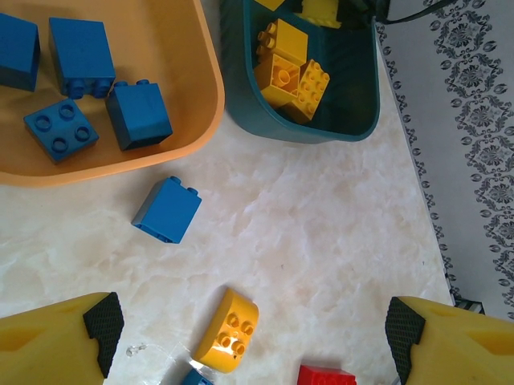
[request] Which side of the orange tub near <159, 39> do I nudge, left or right, so it ends up closer to the middle of the image?
1) left
2) right
[reply] 1) left
[request] Swinging the camera left or right: which one points it more at the blue brick near <20, 51>?
1) right
2) left
[reply] 2) left
[request] If this image had been mistakenly mirrored left-to-right, on which side of the yellow lego near <223, 345> would the blue brick near <20, 51> appear, left or right?
1) right
2) left
[reply] 1) right
[request] To swap the blue lego near <79, 44> and the yellow lego near <223, 345>, which way should someone at the camera slide the yellow lego near <223, 345>, right or left?
1) right
2) left
[reply] 2) left
[request] To find the blue lego near <79, 44> in a copy of this photo flipped top-to-bottom, should you look on the right or left?
1) left
2) right
[reply] 1) left
